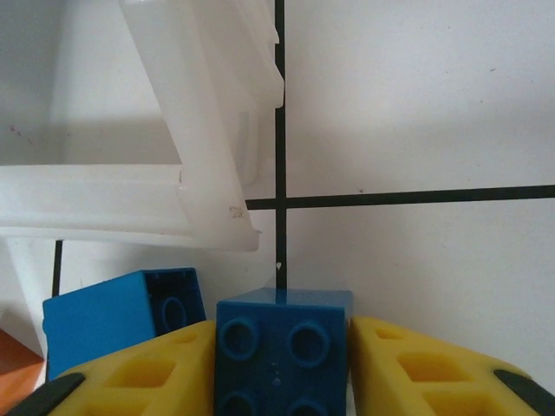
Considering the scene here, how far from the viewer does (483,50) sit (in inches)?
4.42

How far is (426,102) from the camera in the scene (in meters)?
0.115

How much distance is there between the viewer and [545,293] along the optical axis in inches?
3.93

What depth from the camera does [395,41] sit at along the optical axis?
0.120 m

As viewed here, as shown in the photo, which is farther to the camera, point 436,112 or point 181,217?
point 436,112

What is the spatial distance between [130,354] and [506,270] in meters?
0.106

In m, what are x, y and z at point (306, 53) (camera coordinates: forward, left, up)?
(0.128, -0.011, 0.060)

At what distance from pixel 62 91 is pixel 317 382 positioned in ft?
0.529

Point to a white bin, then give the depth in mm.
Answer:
[199,156], 76 mm

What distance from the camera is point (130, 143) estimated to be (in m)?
0.143

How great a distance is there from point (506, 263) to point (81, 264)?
0.157 meters

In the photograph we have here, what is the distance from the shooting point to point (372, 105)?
12.0 centimetres

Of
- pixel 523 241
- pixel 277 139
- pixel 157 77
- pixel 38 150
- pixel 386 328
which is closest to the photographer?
pixel 157 77

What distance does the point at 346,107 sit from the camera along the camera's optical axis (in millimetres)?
122

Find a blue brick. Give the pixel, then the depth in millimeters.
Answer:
(282, 355), 79 millimeters

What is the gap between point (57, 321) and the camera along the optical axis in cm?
10.5

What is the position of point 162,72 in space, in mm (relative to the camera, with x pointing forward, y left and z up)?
(61, 21, 25)

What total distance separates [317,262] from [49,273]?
117 millimetres

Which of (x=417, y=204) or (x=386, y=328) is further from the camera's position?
(x=417, y=204)
